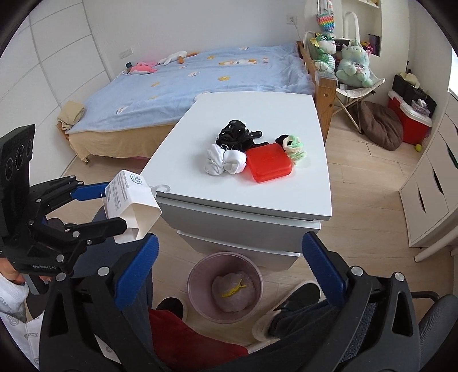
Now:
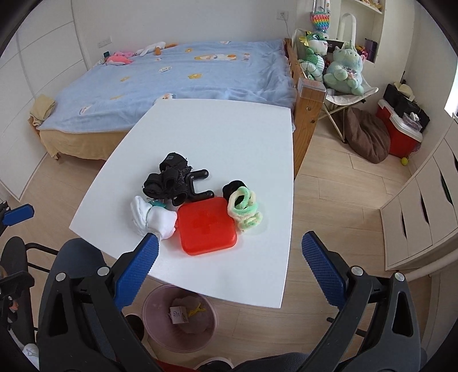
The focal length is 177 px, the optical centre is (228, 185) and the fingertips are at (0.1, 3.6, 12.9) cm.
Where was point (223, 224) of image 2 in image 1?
[281, 156]
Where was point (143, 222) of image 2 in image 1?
[221, 159]
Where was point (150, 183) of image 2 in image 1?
[224, 133]
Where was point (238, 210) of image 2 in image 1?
[291, 145]
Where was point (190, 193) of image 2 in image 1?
[252, 143]
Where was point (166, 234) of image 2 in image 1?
[239, 167]
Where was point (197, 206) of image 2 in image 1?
[260, 149]
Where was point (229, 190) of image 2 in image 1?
[281, 140]
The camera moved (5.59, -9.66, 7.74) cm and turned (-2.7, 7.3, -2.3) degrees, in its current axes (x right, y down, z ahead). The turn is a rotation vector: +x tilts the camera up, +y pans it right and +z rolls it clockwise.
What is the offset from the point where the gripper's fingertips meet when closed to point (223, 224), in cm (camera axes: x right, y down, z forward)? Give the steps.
In image 1: (281, 156)
Lens distortion: small
Without the rotation = (281, 156) rotated by (2.7, -7.3, 2.3) degrees = (259, 150)
Parallax in y = 150 - 224 = -74 px
Pixels from centre = 150 - 185 = -35 px
Depth = (focal length × move down - pixels from centre × move ahead) / parallax = (177 × (-9.66) - (-35) × 7.74) / (-74) = (-1709.82 - (-270.9)) / (-74) = -1438.92 / (-74) = 19.4 cm
Right of the camera = (x - centre x) × depth / focal length = (223 - 228) × 19.4 / 177 = -0.5 cm
Down from the camera = (y - centre y) × depth / focal length = (224 - 185) × 19.4 / 177 = 4.3 cm
From the fingertips = (right, down, depth) - fingertips = (-0.5, 4.3, 19.4) - (0.1, 3.6, 12.9) = (-0.6, 0.7, 6.5) cm
If I closed now, would that point be between the fingertips? no
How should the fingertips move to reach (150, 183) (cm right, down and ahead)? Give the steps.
In image 1: (224, 133)
Lens distortion: small
Without the rotation = (224, 133) rotated by (2.7, -7.3, 2.3) degrees = (203, 123)
Parallax in y = 123 - 183 = -60 px
Pixels from centre = 123 - 185 = -62 px
Depth = (focal length × move down - pixels from centre × move ahead) / parallax = (177 × (-9.66) - (-62) × 7.74) / (-60) = (-1709.82 - (-479.88)) / (-60) = -1229.94 / (-60) = 20.5 cm
Right of the camera ≈ -9.8 cm
Down from the camera ≈ -0.2 cm
From the fingertips = (right, down, depth) - fingertips = (-9.8, -0.2, 20.5) - (0.1, 3.6, 12.9) = (-9.9, -3.8, 7.6) cm
If I closed now, would that point be between the fingertips? no
